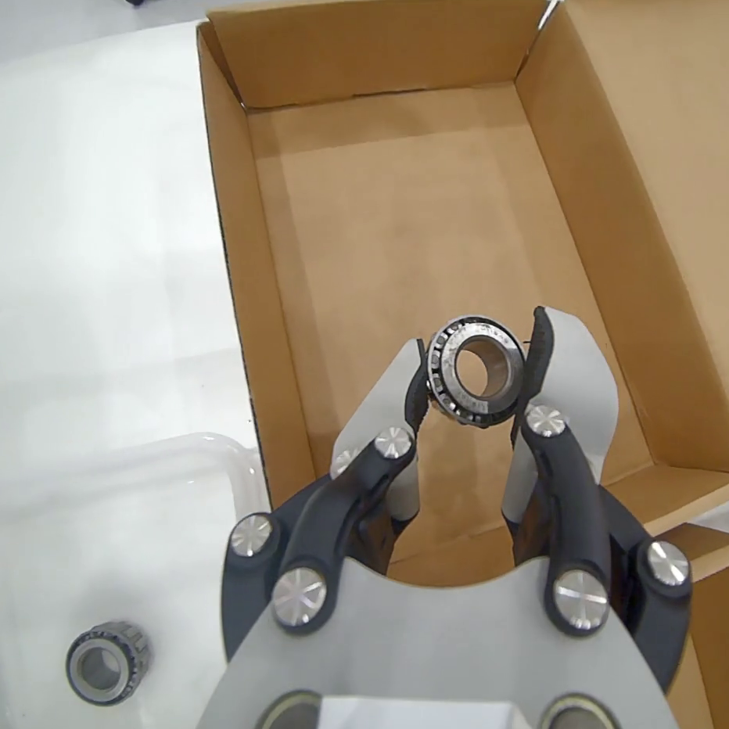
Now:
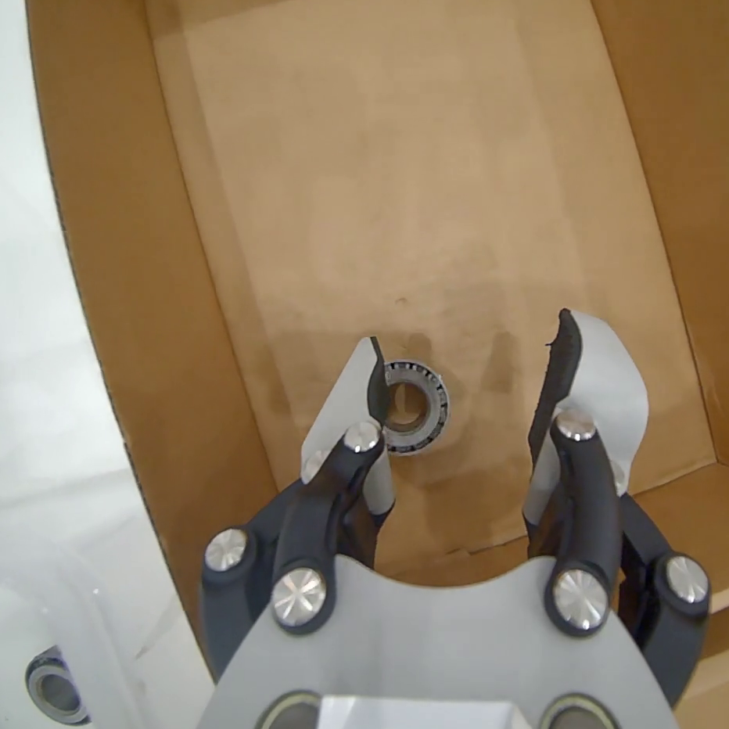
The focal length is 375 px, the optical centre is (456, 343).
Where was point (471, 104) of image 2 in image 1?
[469, 214]
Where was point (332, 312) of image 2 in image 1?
[370, 345]
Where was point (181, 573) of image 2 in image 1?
[270, 504]
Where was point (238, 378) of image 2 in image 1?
[295, 391]
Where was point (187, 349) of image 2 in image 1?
[273, 359]
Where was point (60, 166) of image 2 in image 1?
[223, 231]
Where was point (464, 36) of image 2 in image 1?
[465, 173]
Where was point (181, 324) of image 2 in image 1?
[270, 342]
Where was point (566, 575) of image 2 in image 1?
on the gripper
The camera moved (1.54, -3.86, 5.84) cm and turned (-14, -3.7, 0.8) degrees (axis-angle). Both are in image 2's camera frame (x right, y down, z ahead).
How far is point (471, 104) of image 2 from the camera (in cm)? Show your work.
Same point in image 1: (469, 214)
Lens distortion: small
Corrected for the turn = (469, 214) rotated by (14, 3.7, -0.8) degrees = (494, 98)
Disparity in x = 494 - 471 = 23 px
Pixels from centre = 494 - 456 = 38 px
Depth = (focal length * move right - pixels from centre * move ahead) / disparity = (375 * 1.54 - 38 * 5.84) / 23 = (577.5 - 221.92) / 23 = 355.58 / 23 = 15.5 cm
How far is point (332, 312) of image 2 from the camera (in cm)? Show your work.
Same point in image 1: (370, 345)
Lens distortion: small
Corrected for the turn = (370, 345) rotated by (14, 3.7, -0.8) degrees = (393, 253)
Disparity in x = 393 - 332 = 61 px
Pixels from centre = 393 - 456 = -63 px
Depth = (focal length * move right - pixels from centre * move ahead) / disparity = (375 * 1.54 - (-63) * 5.84) / 61 = (577.5 - (-367.92)) / 61 = 945.42 / 61 = 15.5 cm
